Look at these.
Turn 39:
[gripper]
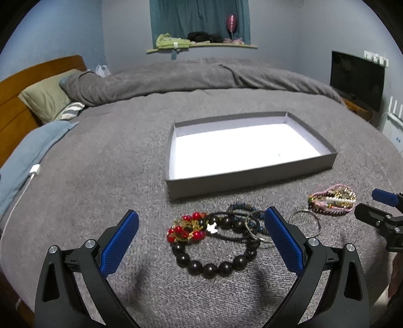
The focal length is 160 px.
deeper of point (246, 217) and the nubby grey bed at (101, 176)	The nubby grey bed at (101, 176).
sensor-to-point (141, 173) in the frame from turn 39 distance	26.0 cm.
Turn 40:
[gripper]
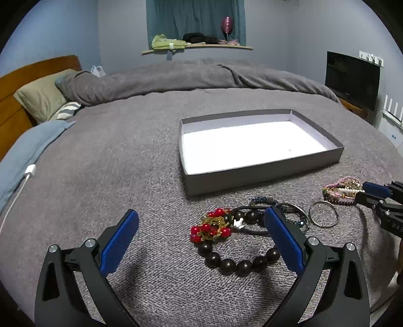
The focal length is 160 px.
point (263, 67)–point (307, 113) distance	49.7 cm.
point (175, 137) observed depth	32.7 cm.
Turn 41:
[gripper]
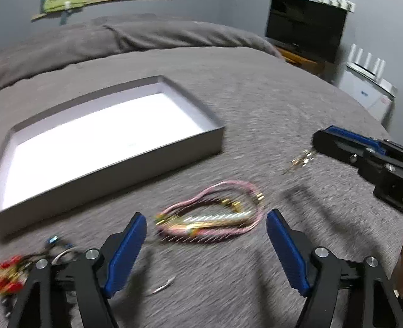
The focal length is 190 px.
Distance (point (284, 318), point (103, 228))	16.4 cm.
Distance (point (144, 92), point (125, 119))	7.5 cm.
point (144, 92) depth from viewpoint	31.5 cm.
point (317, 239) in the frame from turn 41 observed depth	15.6 cm.
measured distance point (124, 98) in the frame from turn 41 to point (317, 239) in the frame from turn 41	33.9 cm.
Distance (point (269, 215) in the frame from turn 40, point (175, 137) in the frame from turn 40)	26.9 cm.
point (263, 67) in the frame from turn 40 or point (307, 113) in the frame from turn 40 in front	Point (307, 113) in the frame from turn 40.
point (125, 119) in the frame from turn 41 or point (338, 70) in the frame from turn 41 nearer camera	Point (125, 119) in the frame from turn 41.
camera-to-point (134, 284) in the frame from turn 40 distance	10.3 cm.
